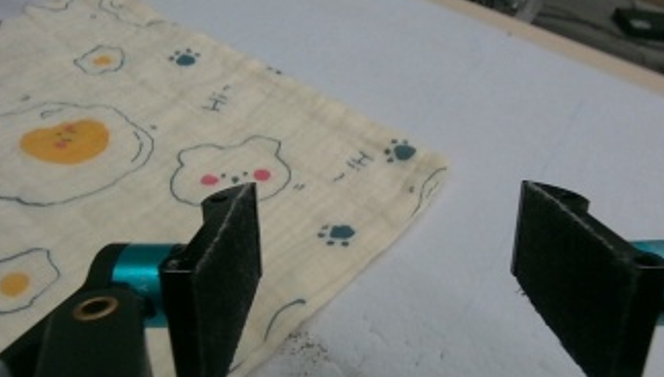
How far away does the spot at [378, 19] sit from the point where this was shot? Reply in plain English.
About 0.336 m from the camera.
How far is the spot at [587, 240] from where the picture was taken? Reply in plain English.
It's 0.076 m away.
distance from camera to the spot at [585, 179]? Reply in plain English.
I'd say 0.234 m.
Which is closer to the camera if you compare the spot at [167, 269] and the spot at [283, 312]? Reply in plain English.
I'd say the spot at [167, 269].
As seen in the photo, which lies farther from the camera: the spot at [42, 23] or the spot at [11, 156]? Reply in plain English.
That's the spot at [42, 23].
